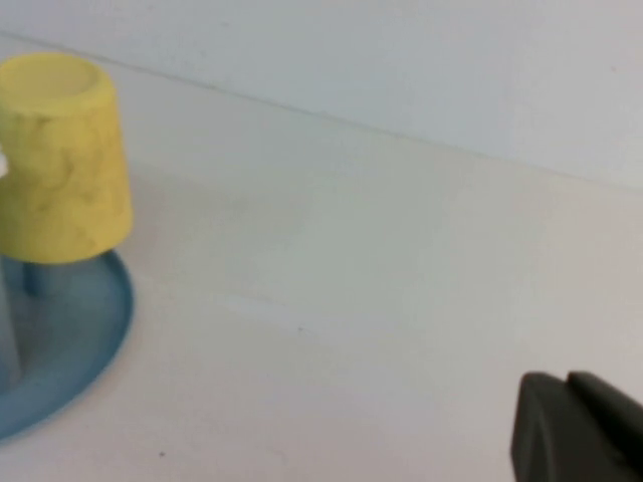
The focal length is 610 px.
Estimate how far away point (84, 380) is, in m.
0.33
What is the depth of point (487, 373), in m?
0.40
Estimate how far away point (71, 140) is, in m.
0.28
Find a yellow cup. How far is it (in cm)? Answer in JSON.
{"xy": [65, 205], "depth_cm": 29.6}
